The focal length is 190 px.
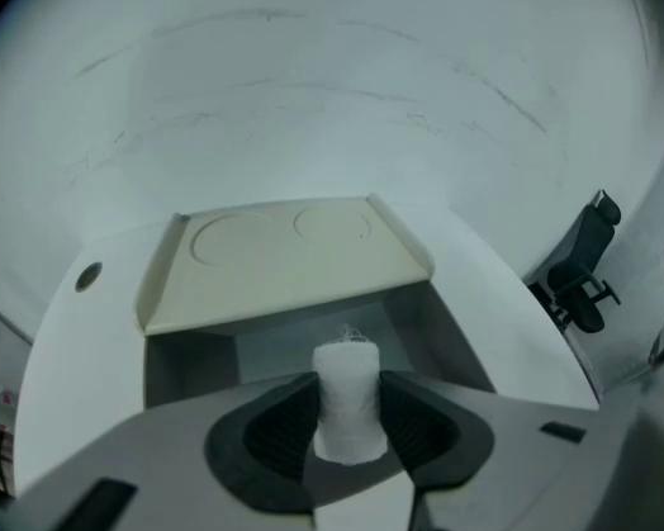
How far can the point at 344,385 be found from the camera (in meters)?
0.098

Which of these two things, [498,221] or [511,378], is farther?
[498,221]

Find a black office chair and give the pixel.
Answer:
(581, 275)

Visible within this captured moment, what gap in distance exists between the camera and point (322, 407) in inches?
3.89

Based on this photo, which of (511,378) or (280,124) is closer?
(511,378)

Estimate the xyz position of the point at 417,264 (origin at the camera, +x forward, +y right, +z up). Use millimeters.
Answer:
(138, 66, 2)

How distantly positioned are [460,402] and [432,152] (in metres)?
0.408

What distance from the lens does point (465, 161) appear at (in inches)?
13.34

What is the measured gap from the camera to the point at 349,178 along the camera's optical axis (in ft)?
1.081

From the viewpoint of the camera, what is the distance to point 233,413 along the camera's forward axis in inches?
2.16

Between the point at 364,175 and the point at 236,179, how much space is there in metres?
0.218

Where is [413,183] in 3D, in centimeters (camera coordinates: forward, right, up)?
(36.2, 16.7, 17.4)

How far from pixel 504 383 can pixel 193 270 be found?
0.970 feet

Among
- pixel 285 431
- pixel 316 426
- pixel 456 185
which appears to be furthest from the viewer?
pixel 456 185

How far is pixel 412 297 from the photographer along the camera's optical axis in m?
0.183

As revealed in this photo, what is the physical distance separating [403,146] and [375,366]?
356mm

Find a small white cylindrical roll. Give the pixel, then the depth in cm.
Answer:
(349, 388), 9.7 cm

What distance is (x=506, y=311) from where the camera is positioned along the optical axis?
0.652 ft

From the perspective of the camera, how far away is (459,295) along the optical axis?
0.208 metres
